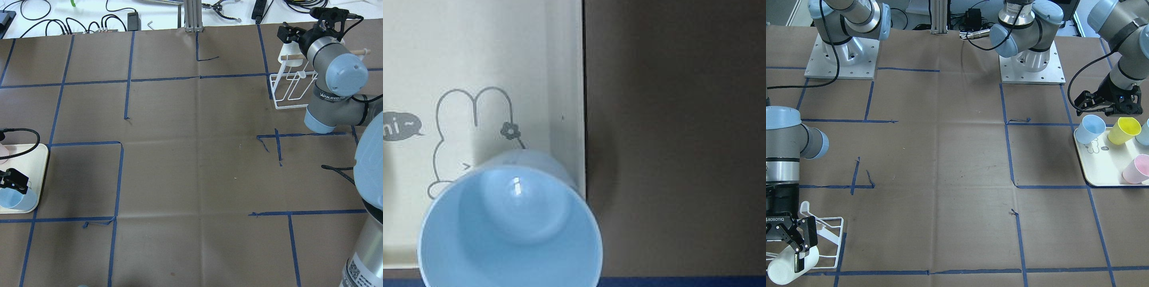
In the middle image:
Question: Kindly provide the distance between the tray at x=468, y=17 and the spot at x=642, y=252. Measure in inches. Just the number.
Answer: 6.4

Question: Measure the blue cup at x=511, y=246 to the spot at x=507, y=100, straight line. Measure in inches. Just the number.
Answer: 3.2

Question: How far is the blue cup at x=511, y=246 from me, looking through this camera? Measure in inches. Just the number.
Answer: 11.3

